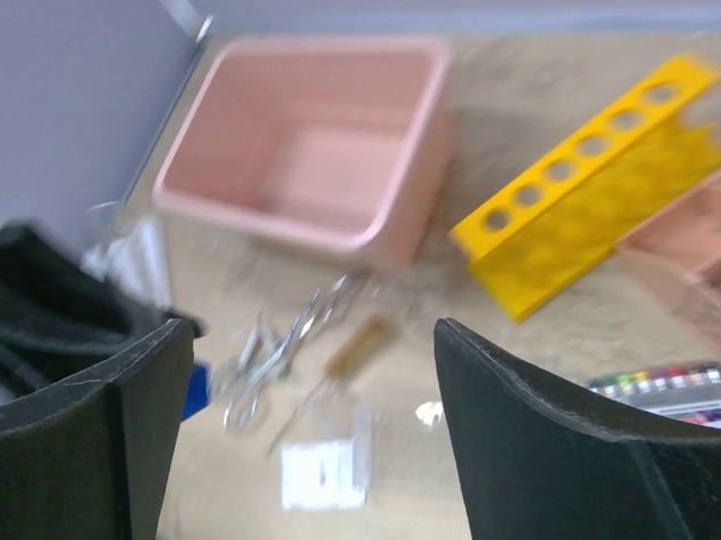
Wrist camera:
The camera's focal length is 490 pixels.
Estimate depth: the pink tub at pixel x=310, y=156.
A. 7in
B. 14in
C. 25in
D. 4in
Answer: C
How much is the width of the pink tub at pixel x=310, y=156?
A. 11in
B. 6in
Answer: A
